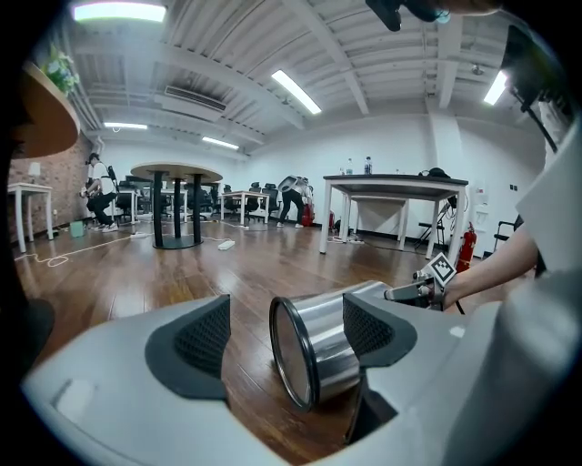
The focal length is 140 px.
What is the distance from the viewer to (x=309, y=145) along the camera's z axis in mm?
3338

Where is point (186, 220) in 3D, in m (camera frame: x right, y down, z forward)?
(-2.398, -0.197, 2.773)

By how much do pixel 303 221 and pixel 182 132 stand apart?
4908mm

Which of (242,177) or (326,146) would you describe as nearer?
(326,146)

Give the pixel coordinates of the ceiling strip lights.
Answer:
[296, 92]

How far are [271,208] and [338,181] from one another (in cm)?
300.6

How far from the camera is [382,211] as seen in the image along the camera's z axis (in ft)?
8.197

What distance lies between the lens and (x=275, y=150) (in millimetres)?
4098

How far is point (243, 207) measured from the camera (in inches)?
113.60

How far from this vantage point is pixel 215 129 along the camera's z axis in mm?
3592

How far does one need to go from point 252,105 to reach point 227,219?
10.316 feet

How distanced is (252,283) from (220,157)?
18.595 ft

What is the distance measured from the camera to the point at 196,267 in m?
0.813

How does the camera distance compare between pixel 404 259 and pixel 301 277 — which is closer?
pixel 301 277

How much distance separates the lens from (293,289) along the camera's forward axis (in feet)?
2.277

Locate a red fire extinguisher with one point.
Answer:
(467, 250)

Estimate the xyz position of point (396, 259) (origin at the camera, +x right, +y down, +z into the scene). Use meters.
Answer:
(1.132, 0.325, 1.218)

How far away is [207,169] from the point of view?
3.510 feet

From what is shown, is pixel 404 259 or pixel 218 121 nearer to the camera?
pixel 404 259
